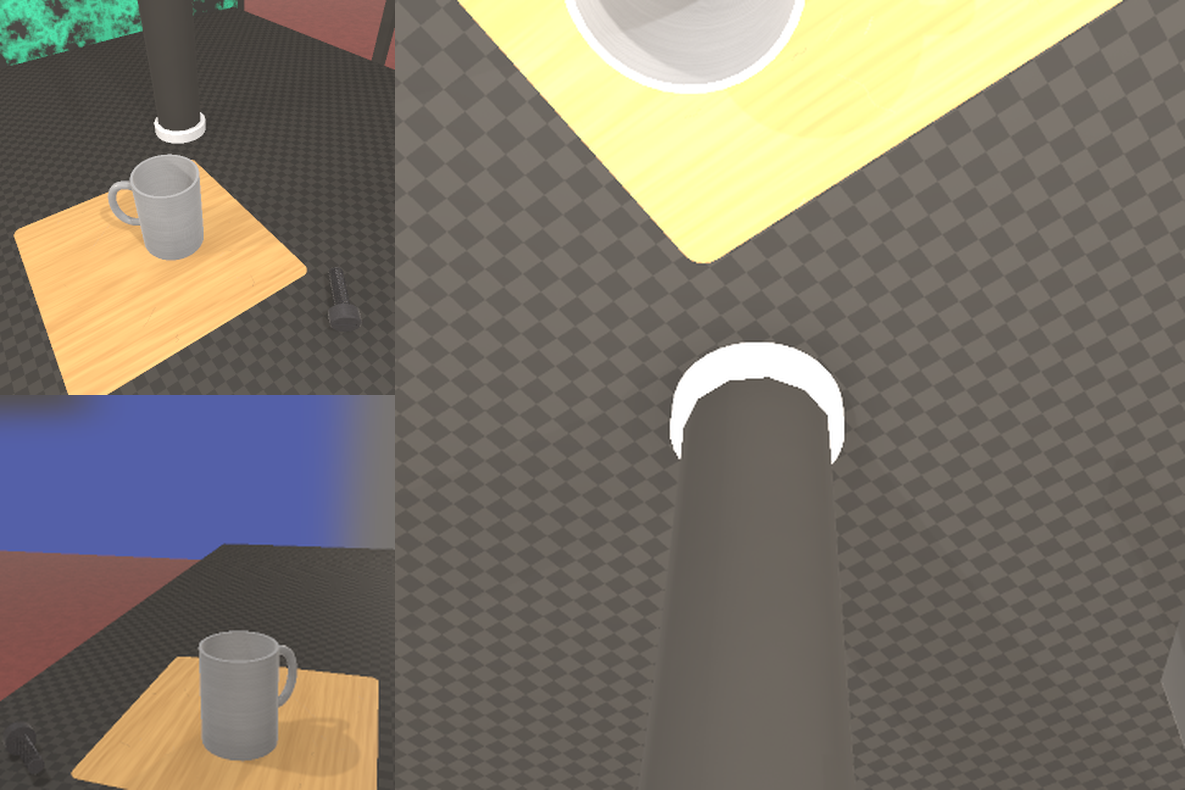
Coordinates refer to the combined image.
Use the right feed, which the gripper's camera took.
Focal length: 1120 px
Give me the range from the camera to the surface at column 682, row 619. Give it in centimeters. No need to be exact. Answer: Depth: 43 centimeters.
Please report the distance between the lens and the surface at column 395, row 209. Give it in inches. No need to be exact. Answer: Depth: 20 inches.
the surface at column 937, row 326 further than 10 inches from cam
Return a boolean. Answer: True
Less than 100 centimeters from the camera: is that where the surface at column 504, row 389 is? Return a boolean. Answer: True
